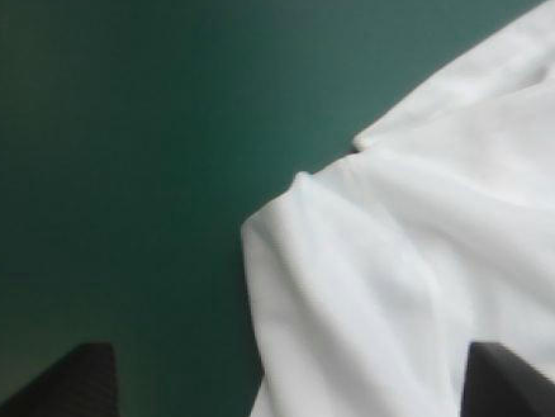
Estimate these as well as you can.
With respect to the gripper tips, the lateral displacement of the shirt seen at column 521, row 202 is 101 millimetres right.
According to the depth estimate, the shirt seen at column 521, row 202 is 274 millimetres from the camera.
